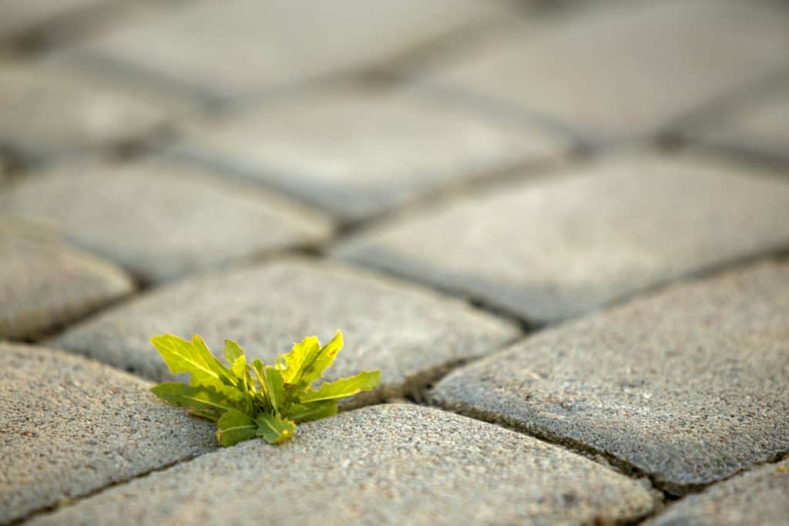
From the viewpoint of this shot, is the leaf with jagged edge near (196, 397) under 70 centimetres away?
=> yes
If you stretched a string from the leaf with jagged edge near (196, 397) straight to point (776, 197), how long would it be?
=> about 28.8 centimetres
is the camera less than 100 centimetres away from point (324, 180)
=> yes
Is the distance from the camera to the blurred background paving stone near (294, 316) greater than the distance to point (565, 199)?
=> no
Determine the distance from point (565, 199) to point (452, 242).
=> about 6.7 centimetres
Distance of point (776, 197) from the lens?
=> about 54.5 centimetres
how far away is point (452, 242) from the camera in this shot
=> about 50.3 centimetres
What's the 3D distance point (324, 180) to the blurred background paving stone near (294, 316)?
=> about 14.5 centimetres
